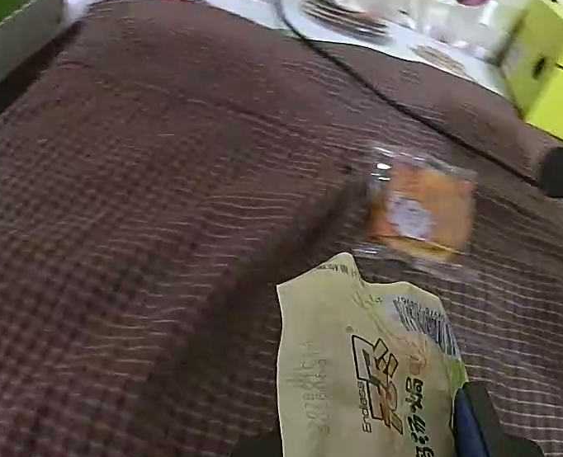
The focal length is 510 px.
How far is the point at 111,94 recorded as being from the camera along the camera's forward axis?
0.938 feet

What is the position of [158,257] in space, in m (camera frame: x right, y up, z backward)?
(-0.051, -0.011, -0.205)

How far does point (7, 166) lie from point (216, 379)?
155 mm

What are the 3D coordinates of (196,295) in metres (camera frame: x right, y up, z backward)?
(-0.032, -0.024, -0.184)

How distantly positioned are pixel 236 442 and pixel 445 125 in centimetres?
25.5

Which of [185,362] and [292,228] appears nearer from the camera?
[185,362]

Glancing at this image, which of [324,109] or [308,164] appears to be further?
[324,109]

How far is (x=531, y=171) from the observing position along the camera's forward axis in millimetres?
340

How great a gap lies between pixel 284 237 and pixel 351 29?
0.322 metres

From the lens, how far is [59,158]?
23.9 centimetres

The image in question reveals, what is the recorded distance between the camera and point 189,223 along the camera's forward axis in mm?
221

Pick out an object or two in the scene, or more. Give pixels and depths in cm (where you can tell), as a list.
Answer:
- brown checked cloth [97,292]: 18.9 cm
- clear-wrapped orange snack [421,209]

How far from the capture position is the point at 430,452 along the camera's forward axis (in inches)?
3.72

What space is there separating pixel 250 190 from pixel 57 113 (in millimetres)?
125

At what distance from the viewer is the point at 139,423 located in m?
0.147

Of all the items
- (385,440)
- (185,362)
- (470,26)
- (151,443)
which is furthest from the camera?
(470,26)

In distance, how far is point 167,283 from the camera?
195mm

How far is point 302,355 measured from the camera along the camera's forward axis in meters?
0.098
